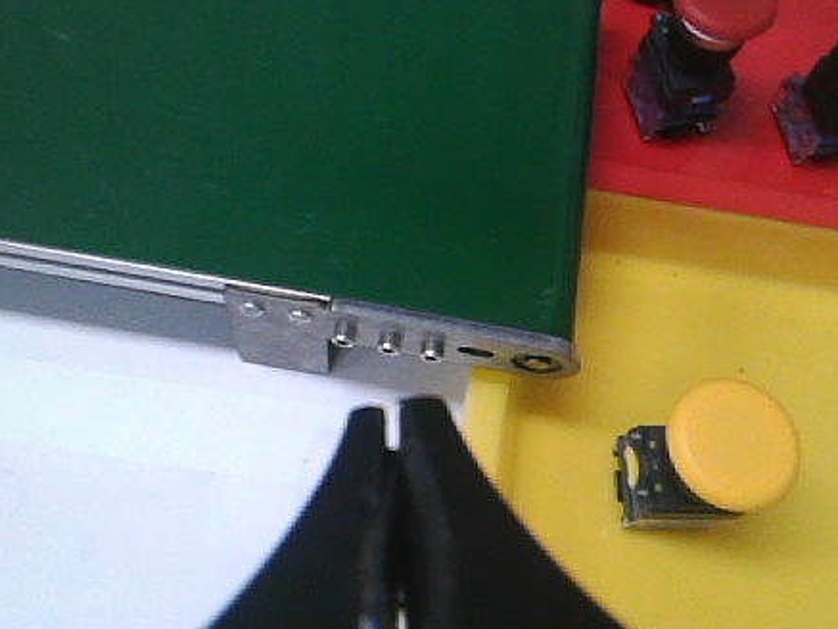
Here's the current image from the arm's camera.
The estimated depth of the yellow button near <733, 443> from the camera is 27.1 centimeters.
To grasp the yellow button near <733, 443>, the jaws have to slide right.
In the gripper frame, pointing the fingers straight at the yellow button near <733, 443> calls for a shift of 9.4 centimeters to the right and 8.4 centimeters down.
